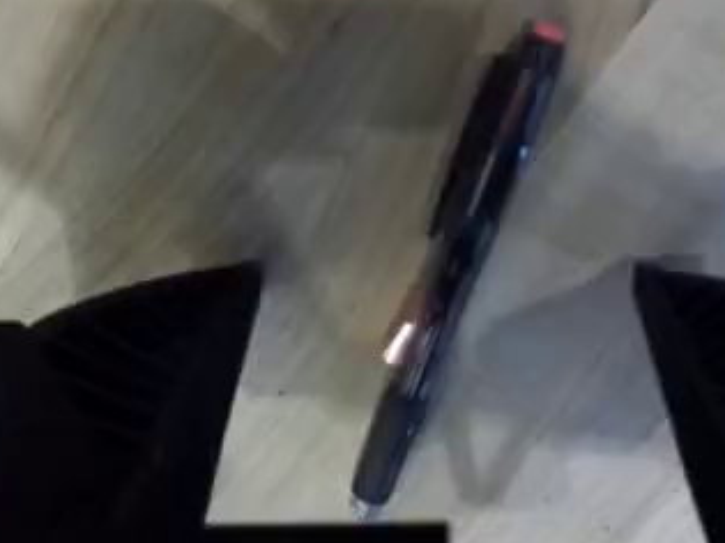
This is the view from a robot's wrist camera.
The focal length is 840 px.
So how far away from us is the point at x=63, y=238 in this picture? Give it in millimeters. About 210mm
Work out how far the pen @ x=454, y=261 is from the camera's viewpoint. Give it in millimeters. About 203mm
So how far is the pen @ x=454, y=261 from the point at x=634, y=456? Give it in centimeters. About 7.9cm
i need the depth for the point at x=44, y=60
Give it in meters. About 0.193m
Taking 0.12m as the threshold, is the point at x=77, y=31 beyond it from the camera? Yes
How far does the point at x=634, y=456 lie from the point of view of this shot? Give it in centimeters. About 22.9cm
